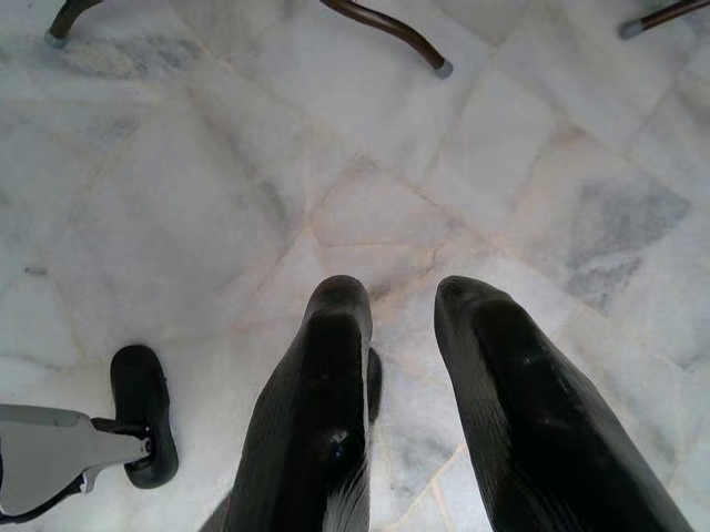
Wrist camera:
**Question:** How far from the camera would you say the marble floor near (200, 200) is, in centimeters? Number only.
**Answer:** 69

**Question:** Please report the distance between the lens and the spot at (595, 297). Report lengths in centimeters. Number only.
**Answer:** 71

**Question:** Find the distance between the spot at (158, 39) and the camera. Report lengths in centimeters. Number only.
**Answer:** 73

